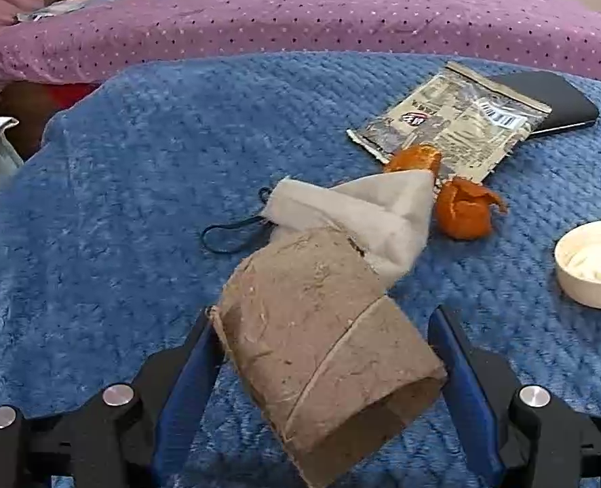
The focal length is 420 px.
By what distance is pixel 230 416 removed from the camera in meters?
0.15

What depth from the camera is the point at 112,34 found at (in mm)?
922

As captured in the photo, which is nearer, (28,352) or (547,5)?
(28,352)

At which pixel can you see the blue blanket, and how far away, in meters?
(53, 254), 0.211 meters

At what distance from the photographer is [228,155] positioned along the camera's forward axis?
0.913ft

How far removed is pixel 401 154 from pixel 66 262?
0.657 ft

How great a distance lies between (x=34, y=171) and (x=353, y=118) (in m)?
0.25

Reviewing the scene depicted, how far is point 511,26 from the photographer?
77.2 cm

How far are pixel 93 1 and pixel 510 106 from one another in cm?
162.9

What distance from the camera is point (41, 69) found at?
98.1cm

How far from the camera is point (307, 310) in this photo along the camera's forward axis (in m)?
0.10

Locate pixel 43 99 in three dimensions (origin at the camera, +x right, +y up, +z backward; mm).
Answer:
(-792, 420, -1048)

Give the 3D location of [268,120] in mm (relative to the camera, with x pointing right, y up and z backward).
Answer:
(-25, 94, -310)

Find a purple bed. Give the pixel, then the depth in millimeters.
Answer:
(325, 9), 849 millimeters

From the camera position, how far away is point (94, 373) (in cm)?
15.9

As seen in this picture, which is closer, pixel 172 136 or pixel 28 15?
pixel 172 136

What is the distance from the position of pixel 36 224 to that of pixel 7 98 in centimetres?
122.9

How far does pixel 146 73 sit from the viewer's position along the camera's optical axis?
1.300 ft

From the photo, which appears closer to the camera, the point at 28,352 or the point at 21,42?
the point at 28,352

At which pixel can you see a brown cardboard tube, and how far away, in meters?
(332, 349), 0.093 meters
